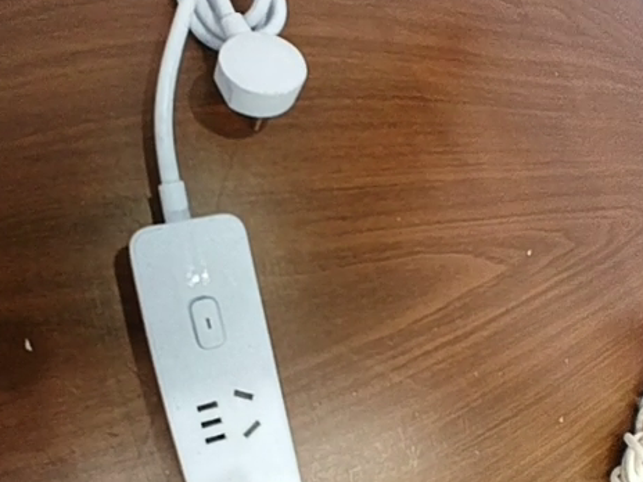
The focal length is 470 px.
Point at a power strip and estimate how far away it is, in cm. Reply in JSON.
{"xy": [193, 265], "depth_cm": 16.5}
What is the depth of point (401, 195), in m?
0.231
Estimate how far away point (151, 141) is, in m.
0.188
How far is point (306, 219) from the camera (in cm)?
21.2
